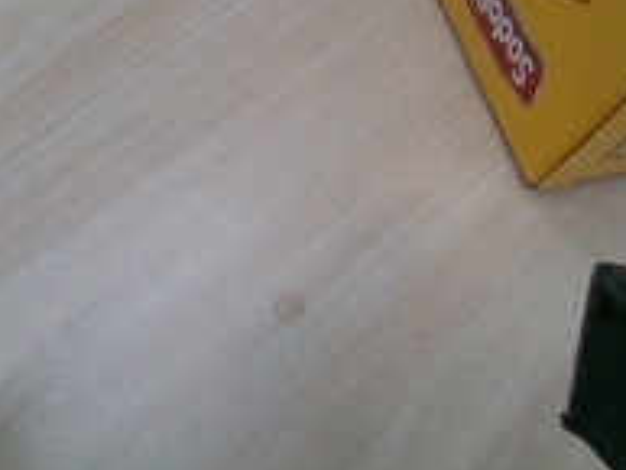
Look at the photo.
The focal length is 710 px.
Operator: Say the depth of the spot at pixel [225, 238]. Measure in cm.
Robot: 14.0 centimeters
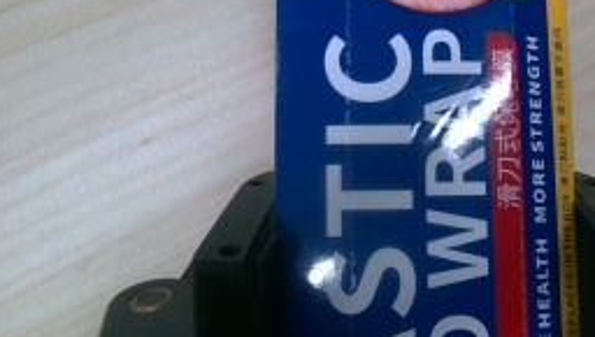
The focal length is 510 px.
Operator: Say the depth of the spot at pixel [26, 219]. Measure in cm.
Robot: 14.5 centimeters
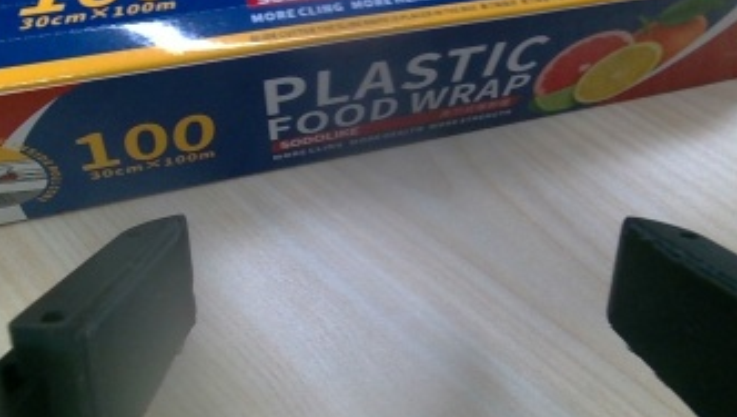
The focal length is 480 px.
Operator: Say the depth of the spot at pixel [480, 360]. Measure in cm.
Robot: 13.5 centimeters
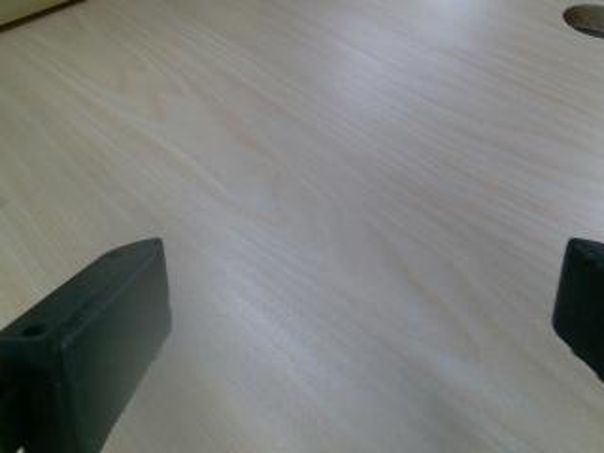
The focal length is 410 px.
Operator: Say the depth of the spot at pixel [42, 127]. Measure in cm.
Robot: 23.5 centimeters
